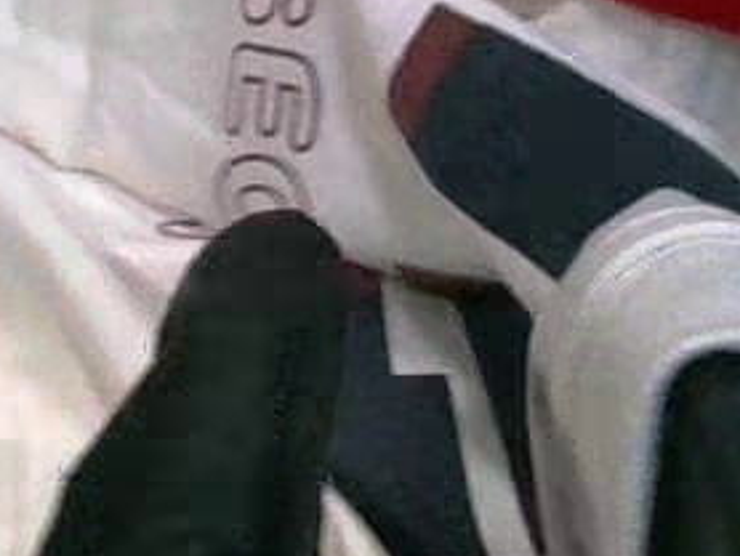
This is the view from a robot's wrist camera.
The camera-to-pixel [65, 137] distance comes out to 20.1 cm.
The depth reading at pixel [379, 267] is 14.6 cm.
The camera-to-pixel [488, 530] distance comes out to 12.9 cm.
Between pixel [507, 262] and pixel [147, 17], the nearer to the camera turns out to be pixel [507, 262].
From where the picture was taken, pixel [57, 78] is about 20.9 cm away.
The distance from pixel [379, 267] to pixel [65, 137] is 8.4 cm.
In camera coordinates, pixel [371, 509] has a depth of 13.2 cm.
